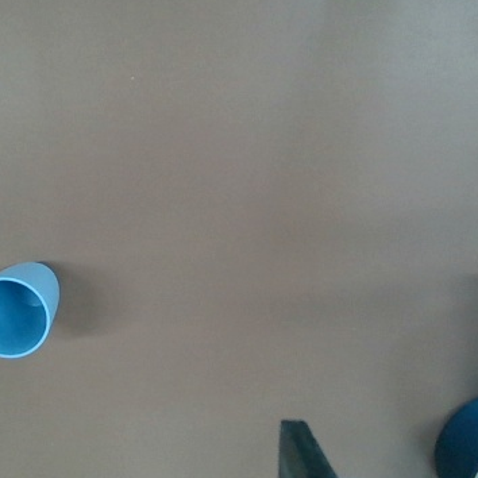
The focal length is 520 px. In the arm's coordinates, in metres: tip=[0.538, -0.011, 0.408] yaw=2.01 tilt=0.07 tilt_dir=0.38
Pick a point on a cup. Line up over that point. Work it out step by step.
Cup: at (10, 311)
Going straight down, the gripper lands at: (152, 228)
Offset right in the picture: about -0.150 m
Offset up in the picture: about -0.080 m
Picture right, in the arm's axes = (cos(yaw), sin(yaw)) = (cos(2.01), sin(2.01)) = (-0.425, 0.905)
Picture up, in the arm's axes = (-sin(yaw), cos(yaw)) = (-0.905, -0.425)
Move = offset right * picture right + offset up * picture up = -0.150 * (-0.425, 0.905) + (-0.080) * (-0.905, -0.425) = (0.136, -0.102) m
New position = tip + move = (0.538, -0.011) + (0.136, -0.102) = (0.674, -0.113) m
Length of the move = sqrt(0.136^2 + (-0.102)^2) = 0.170 m
Lined up before the move (within 0.02 m)? 0.170 >= 0.02, so no
